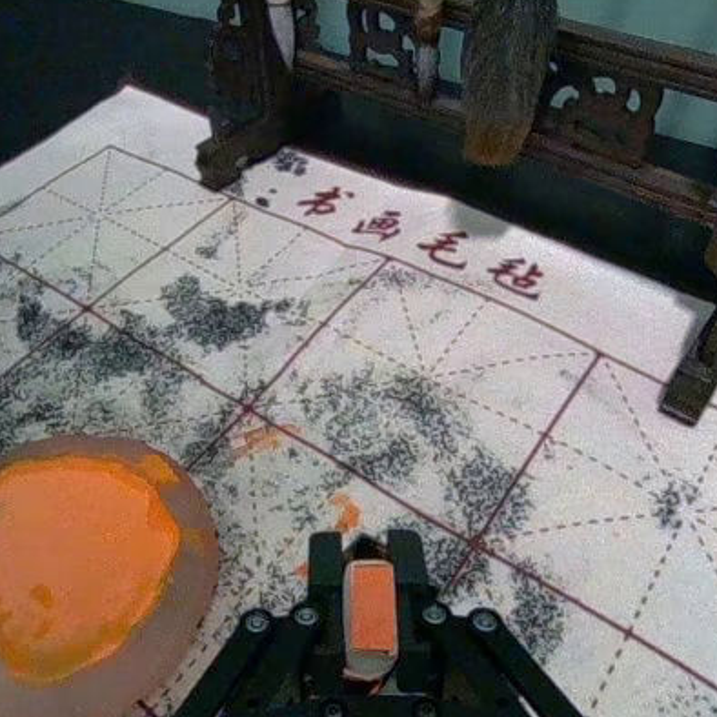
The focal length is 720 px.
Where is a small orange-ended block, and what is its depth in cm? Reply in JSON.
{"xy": [373, 610], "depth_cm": 13.8}
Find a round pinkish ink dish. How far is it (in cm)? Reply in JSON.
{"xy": [166, 626], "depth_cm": 20.7}
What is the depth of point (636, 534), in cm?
22.9
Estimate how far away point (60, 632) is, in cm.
20.4
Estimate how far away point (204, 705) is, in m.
0.112
